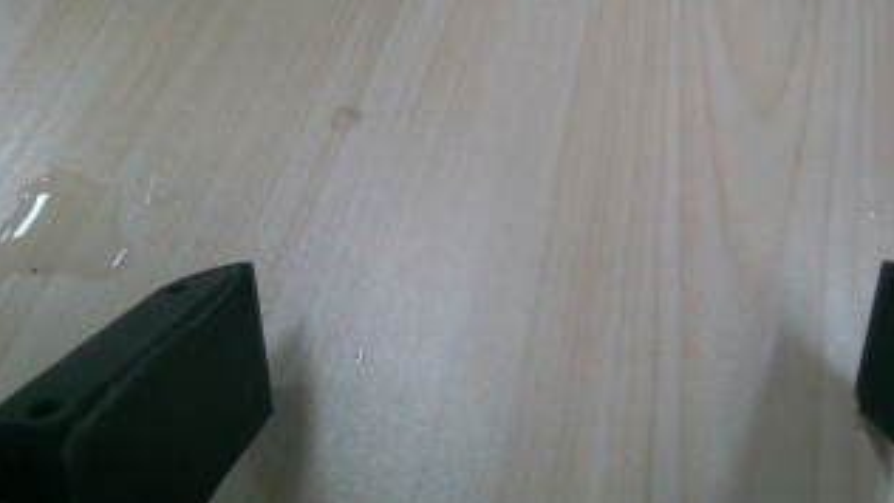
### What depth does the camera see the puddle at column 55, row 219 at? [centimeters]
11.0

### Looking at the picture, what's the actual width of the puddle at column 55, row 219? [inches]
0.8

